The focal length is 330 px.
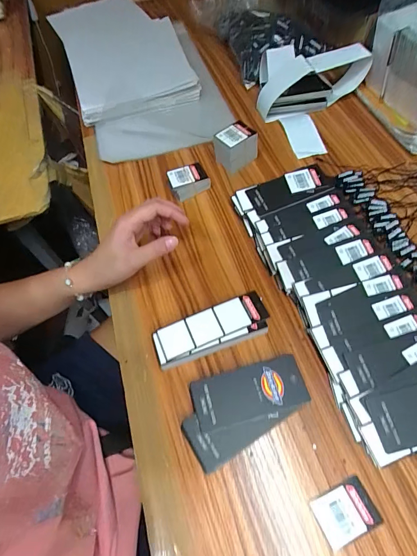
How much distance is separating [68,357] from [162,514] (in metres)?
0.243

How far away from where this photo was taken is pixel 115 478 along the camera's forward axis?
1.197 feet

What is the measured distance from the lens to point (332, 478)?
297 millimetres

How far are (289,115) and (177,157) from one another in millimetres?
214

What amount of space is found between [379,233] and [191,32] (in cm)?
71.9

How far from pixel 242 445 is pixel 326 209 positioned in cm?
29.6

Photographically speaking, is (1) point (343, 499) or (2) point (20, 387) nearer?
(2) point (20, 387)

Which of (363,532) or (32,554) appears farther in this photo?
(363,532)

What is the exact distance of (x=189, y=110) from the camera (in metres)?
0.605

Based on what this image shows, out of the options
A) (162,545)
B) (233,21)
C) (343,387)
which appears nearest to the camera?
(162,545)

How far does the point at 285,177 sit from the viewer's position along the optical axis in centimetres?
45.3

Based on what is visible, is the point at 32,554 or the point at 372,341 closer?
the point at 32,554

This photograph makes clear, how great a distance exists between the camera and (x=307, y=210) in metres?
0.425

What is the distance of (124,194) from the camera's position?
492mm

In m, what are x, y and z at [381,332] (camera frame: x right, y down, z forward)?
(0.180, 0.057, 0.344)

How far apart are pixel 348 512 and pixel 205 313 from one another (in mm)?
219

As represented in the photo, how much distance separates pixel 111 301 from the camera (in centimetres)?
40.6

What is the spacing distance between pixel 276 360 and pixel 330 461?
10.0 cm

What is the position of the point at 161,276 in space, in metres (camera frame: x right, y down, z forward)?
(-0.059, -0.002, 0.414)

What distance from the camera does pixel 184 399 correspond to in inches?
13.39

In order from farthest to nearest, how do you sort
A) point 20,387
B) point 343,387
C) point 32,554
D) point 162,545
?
point 343,387, point 162,545, point 20,387, point 32,554

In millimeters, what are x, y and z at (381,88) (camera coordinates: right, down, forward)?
(292, -319, 556)

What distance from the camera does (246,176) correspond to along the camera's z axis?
495mm
